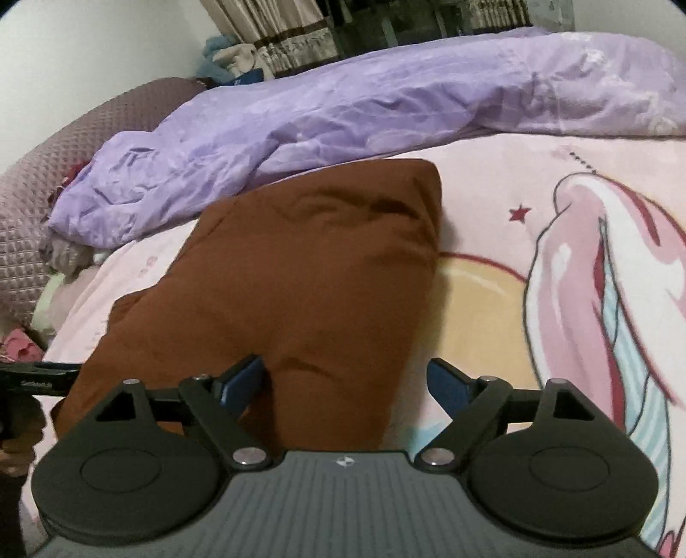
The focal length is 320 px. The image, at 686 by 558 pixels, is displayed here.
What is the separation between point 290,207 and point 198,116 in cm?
133.2

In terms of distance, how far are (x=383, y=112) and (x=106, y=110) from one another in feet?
5.38

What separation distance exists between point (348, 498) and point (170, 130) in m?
1.38

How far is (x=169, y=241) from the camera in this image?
536 mm

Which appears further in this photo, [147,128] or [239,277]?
[147,128]

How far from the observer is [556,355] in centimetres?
17.7

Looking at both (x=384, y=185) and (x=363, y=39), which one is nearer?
(x=384, y=185)

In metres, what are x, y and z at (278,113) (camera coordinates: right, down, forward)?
(-0.157, -0.401, 0.631)

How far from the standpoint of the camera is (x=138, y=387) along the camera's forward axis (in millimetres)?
77

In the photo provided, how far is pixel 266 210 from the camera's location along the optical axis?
226 mm

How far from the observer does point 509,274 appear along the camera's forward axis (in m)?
0.23

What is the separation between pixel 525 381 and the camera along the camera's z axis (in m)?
0.17

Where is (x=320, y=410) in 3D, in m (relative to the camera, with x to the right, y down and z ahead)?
(-0.012, 0.052, 0.133)

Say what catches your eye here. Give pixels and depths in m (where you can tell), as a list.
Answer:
- rust-brown garment (309, 274): 0.181 m
- crumpled lilac quilt (334, 111): 0.476 m
- mauve waffle-textured cushion (46, 172)

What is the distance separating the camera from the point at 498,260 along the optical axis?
0.25 meters

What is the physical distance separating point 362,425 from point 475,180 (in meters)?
0.31

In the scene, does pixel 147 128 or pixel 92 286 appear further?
pixel 147 128

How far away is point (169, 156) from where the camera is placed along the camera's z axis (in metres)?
0.73
